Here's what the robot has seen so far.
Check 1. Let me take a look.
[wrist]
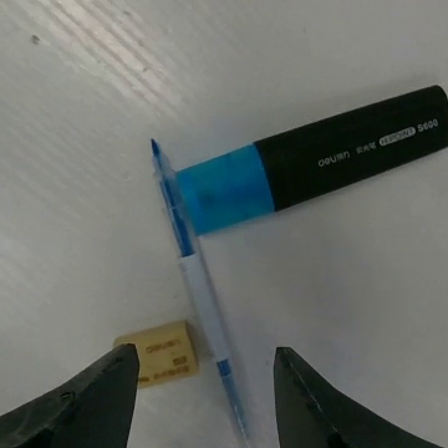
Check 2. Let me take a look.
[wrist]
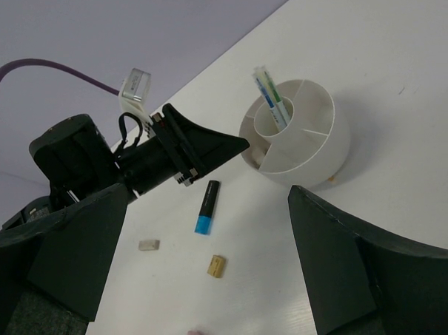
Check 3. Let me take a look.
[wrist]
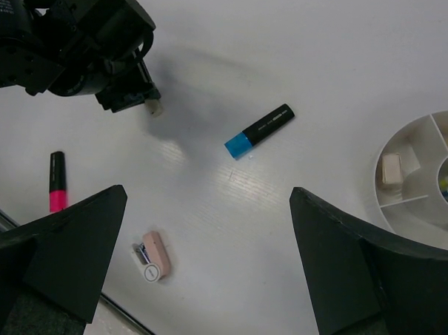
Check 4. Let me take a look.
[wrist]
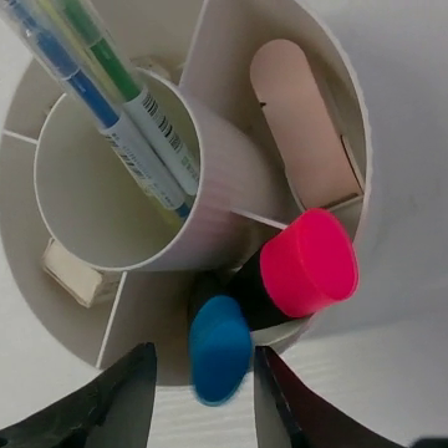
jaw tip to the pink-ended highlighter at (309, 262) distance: 5.0 centimeters.
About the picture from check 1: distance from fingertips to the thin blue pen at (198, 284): 6.1 centimeters.
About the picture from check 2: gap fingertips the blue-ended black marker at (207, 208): 40.5 centimeters.
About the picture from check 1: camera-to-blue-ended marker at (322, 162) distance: 17.9 centimeters.
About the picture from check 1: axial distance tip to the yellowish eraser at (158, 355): 3.0 centimeters.
